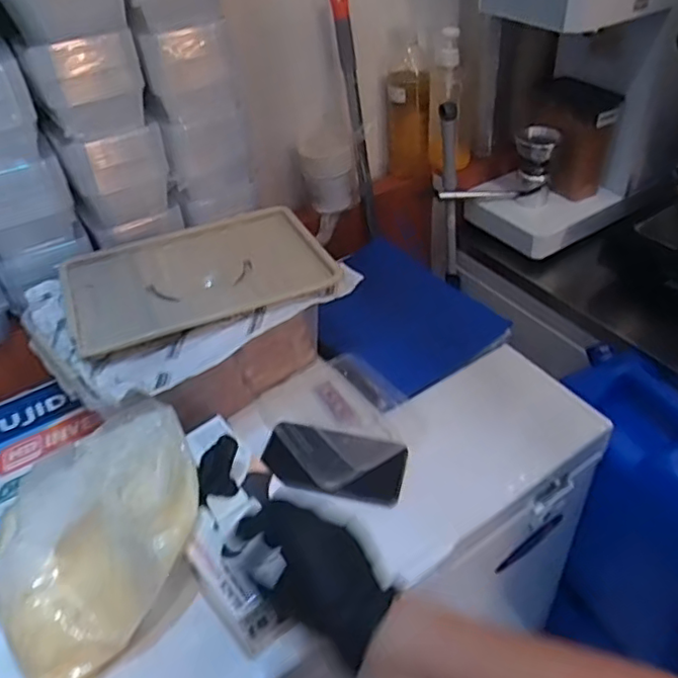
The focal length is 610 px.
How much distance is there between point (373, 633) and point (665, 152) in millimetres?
986

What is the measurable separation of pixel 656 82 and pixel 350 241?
56.6 cm

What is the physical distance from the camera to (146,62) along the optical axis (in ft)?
2.488

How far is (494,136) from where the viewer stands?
1.198 meters

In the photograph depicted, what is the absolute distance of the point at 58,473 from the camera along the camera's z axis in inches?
24.80

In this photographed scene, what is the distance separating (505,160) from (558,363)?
430 millimetres

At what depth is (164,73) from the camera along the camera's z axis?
0.777 meters

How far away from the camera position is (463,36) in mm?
1077

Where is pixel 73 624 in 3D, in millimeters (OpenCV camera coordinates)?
(-236, 254, 578)

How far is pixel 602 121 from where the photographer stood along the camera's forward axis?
1.063 metres

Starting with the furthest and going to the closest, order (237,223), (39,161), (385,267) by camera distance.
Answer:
(385,267) → (237,223) → (39,161)

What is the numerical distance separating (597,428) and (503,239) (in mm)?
448

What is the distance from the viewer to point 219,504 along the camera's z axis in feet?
2.049

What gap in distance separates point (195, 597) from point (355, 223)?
0.667 meters

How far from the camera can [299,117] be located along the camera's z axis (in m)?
1.007

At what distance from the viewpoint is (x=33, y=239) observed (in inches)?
31.54

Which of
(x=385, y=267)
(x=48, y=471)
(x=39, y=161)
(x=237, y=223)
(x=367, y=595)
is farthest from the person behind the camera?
(x=385, y=267)

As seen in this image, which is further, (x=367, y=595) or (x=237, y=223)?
(x=237, y=223)

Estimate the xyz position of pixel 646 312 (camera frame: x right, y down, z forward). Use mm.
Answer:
(519, -46, 1004)

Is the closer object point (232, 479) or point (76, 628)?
point (76, 628)

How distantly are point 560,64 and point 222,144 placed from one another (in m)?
0.659

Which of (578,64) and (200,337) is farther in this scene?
(578,64)

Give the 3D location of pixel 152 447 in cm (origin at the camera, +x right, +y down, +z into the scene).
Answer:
(-17.8, 10.3, 60.5)
